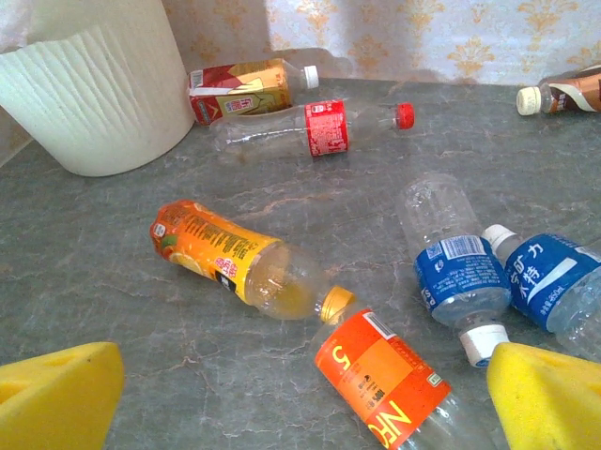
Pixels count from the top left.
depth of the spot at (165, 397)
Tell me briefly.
Measured from the camera, the spot at (165, 397) is 302 millimeters away.
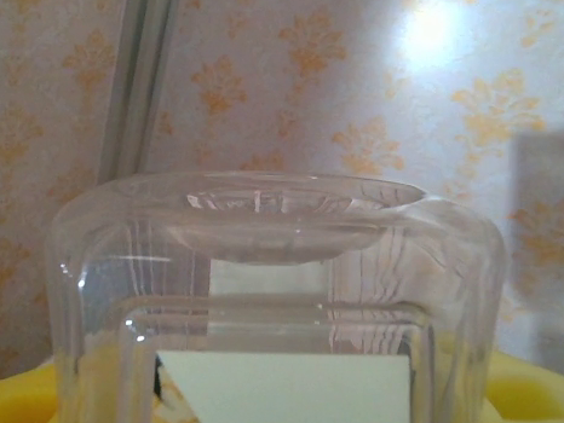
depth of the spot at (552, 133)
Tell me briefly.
Measured from the camera, the spot at (552, 133) is 315 millimeters away.
